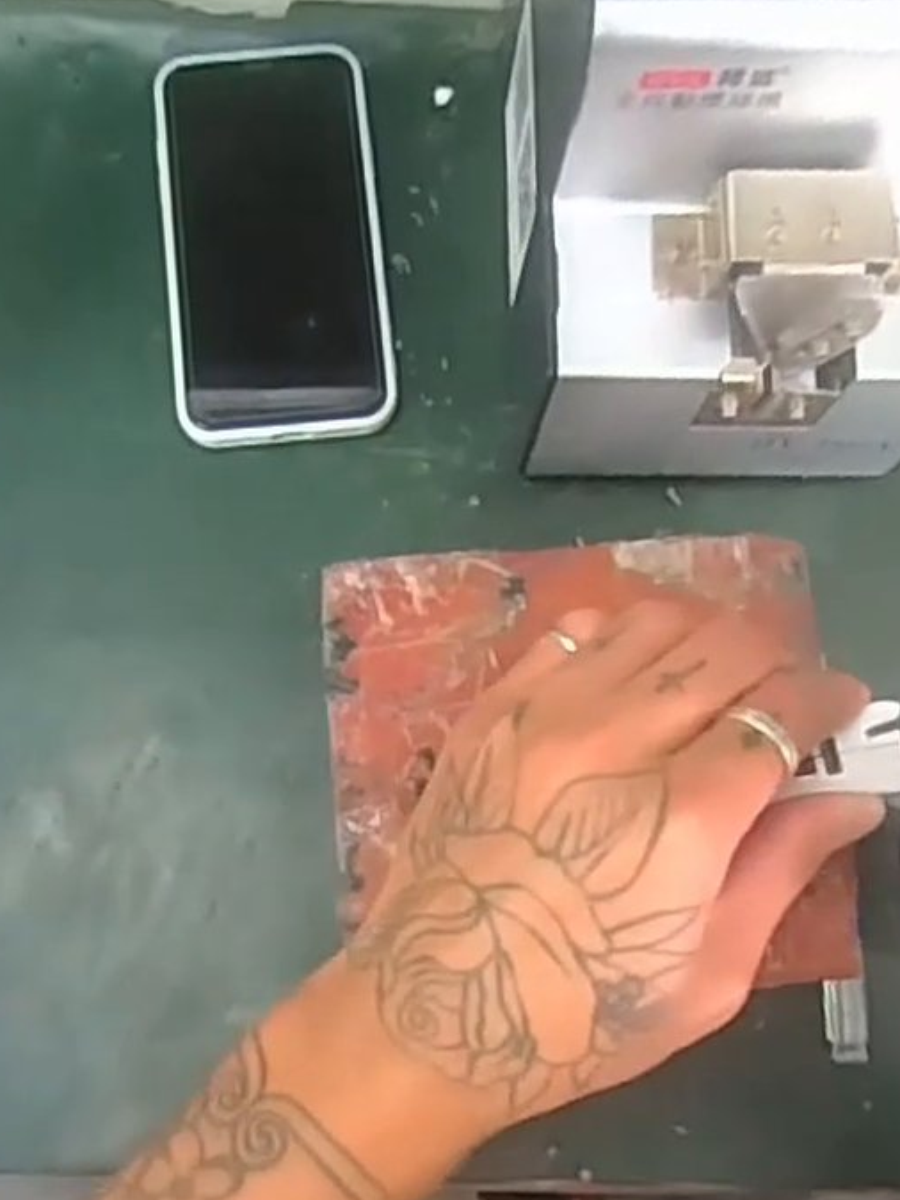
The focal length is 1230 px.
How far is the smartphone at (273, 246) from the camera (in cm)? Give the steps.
Edge pixels: (258, 50), (289, 443)
Real span across the line of sight ≈ 13.7 cm
Span in pixels = sqrt((289 - 258)^2 + (443 - 50)^2) = 394 px
Distance from the camera = focal length * real span / span in pixels = 1230 * 13.7 / 394 = 42.8 cm
